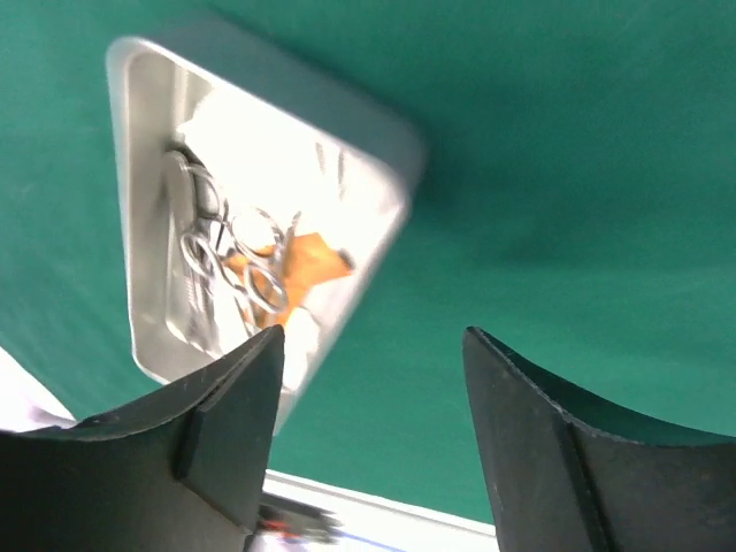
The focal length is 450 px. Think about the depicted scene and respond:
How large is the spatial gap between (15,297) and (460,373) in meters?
0.302

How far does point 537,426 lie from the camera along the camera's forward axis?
82mm

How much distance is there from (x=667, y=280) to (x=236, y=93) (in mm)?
148

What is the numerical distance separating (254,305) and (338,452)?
0.151 m

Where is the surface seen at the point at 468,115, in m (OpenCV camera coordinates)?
(0.025, -0.047, 0.125)

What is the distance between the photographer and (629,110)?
4.40 inches

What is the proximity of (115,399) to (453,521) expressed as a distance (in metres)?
0.298

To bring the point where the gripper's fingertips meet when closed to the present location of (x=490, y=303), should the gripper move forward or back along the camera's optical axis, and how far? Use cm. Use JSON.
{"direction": "forward", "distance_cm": 2.2}

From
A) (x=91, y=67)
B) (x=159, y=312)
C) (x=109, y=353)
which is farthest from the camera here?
(x=109, y=353)

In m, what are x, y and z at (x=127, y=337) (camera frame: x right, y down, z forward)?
(-0.163, 0.035, 0.293)

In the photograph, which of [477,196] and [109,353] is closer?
[477,196]

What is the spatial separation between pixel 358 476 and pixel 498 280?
23.3 centimetres

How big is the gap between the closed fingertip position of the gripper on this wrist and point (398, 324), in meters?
0.050

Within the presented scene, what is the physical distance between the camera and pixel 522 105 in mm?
119

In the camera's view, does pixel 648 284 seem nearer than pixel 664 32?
No

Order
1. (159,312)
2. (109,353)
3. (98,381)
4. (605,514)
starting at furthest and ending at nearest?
(98,381)
(109,353)
(159,312)
(605,514)

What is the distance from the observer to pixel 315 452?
0.329 meters

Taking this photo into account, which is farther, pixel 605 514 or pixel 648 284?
pixel 648 284

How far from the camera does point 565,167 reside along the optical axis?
0.416ft

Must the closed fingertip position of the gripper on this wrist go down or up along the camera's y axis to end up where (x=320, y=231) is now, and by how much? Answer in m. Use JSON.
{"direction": "up", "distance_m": 0.037}

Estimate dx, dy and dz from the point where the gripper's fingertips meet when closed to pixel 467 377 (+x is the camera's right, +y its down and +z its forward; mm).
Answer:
(30, 12, -4)

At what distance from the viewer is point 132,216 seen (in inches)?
7.11

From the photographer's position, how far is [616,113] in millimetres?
113

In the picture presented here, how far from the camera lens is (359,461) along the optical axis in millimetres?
316

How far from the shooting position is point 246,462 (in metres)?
0.107

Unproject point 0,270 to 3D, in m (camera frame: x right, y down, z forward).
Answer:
(-0.238, -0.008, 0.283)

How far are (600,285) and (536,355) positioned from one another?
45mm
